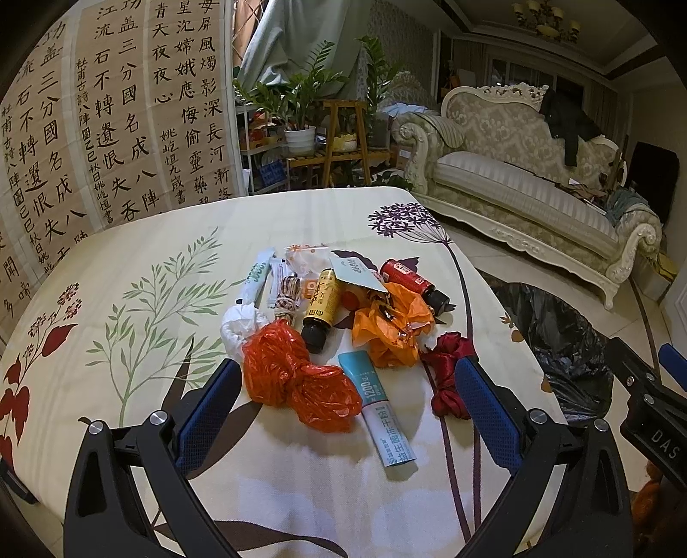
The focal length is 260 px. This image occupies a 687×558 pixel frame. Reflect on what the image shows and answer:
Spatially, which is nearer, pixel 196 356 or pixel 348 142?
pixel 196 356

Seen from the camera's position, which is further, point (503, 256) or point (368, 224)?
point (503, 256)

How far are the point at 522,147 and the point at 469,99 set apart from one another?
0.59 meters

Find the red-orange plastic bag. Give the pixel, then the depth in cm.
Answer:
(296, 377), 14.9 cm

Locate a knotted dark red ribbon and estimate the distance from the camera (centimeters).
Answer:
(446, 377), 16.3 centimeters

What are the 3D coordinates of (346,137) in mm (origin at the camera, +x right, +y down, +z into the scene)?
(1, -740, 1145)

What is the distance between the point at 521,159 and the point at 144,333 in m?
2.22

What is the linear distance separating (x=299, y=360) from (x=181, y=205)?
0.99 meters

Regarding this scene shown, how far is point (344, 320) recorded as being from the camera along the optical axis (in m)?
0.23

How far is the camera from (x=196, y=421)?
0.07 metres

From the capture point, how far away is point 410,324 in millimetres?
179

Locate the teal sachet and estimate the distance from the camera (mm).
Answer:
(378, 408), 161 mm

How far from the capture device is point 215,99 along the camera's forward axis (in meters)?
0.73

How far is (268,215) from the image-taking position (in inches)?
15.09

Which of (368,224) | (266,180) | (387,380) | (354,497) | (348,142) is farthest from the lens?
(266,180)

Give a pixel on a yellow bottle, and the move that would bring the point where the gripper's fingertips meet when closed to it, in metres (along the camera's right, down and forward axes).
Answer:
(322, 309), offset (-0.018, -0.018, 0.075)

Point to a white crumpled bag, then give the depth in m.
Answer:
(240, 326), 0.177 m

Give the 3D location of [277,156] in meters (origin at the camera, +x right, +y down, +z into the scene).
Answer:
(-0.397, -0.757, 1.337)

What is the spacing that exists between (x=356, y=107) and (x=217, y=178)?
2.314 feet

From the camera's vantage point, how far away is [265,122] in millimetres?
1298

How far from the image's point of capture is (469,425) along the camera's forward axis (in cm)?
15.3

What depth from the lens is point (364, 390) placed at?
17.2 cm

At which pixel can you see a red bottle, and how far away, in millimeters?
[412, 278], 238 millimeters
